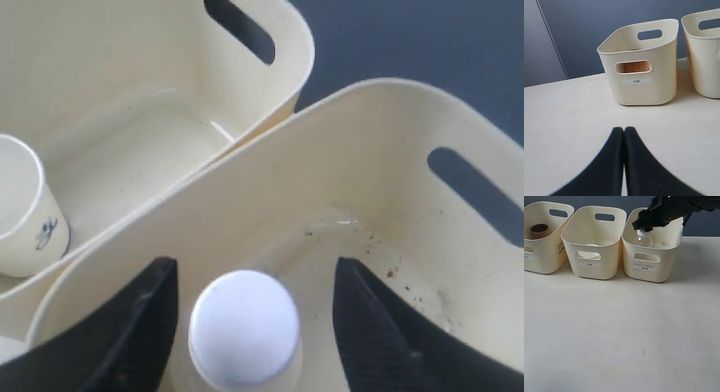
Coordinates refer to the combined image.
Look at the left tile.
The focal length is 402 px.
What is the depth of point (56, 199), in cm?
32.0
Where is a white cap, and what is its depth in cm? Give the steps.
Location: (243, 327)
Opposite edges: (189, 336), (299, 321)
Span in the image = sqrt((299 - 189)^2 + (336 - 321)^2) = 111 px
True span: about 4.0 cm
Distance from the camera = focal length * true span / span in the image = 402 * 4.0 / 111 = 14.5 cm
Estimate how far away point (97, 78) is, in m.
0.33
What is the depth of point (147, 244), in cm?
18.8
